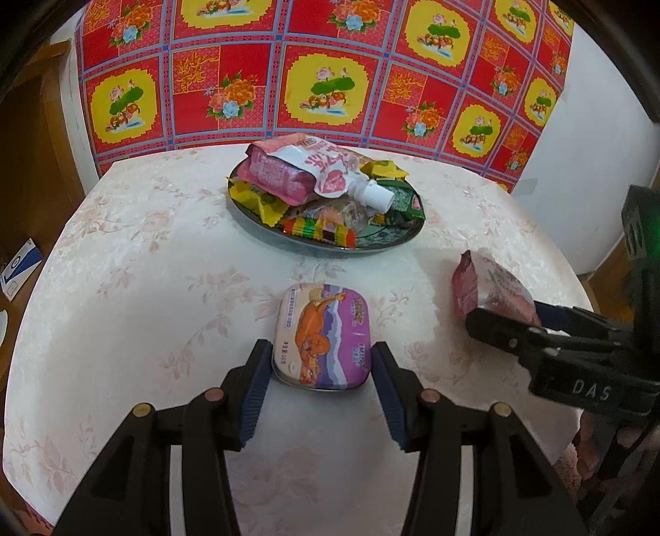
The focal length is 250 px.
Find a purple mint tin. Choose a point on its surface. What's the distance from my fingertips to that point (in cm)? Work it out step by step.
Where the fingertips would meet: pixel (319, 346), depth ~ 13.1 cm
Purple mint tin: pixel (322, 336), depth ~ 12.0 cm
Ahead = object depth - fingertip depth = 12.0 - 13.1 = -1.1 cm
Right of the fingertips ~ 0.2 cm
Down from the fingertips ~ -0.8 cm
Total distance = sqrt(ahead**2 + right**2 + down**2) = sqrt((-1.1)**2 + 0.2**2 + (-0.8)**2) = 1.4 cm
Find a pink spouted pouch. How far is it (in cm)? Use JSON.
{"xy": [305, 169], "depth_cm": 13.2}
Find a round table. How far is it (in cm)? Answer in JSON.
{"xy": [144, 268], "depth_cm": 14.6}
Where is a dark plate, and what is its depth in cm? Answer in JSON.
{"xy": [248, 215], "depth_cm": 16.3}
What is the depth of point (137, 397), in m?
0.096
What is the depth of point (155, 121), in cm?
24.6
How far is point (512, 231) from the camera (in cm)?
26.1
